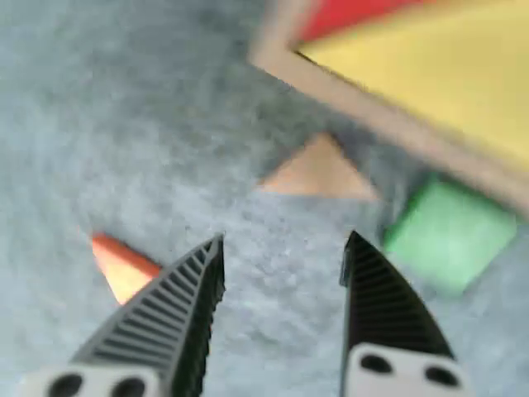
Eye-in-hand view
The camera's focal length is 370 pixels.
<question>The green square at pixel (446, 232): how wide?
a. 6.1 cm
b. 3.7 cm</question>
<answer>b. 3.7 cm</answer>
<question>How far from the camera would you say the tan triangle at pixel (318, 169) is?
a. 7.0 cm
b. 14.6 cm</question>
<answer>b. 14.6 cm</answer>
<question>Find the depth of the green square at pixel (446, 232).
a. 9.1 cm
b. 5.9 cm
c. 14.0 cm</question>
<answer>c. 14.0 cm</answer>
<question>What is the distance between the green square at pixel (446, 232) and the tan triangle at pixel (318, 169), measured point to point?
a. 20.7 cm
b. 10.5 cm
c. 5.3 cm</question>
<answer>c. 5.3 cm</answer>
